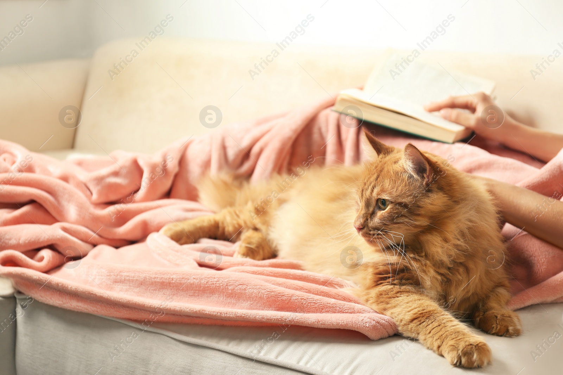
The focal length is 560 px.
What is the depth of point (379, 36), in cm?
110.4
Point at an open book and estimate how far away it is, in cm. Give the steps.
Position in the image: (410, 97)
Edge pixels: (336, 98), (491, 92)
Size in the image = sqrt((491 - 336)^2 + (98 - 92)^2) = 155 px
Actual size ≈ 24.6 cm
Distance = focal length * actual size / size in the image = 560 * 24.6 / 155 = 88.9 cm
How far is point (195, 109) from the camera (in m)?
1.145
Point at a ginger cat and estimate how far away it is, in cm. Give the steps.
Position in the image: (379, 241)
Edge pixels: (202, 182), (506, 283)
Size in the image = sqrt((506 - 202)^2 + (283 - 182)^2) = 320 px
Actual size ≈ 36.5 cm
Distance = focal length * actual size / size in the image = 560 * 36.5 / 320 = 63.9 cm
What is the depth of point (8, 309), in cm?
68.4
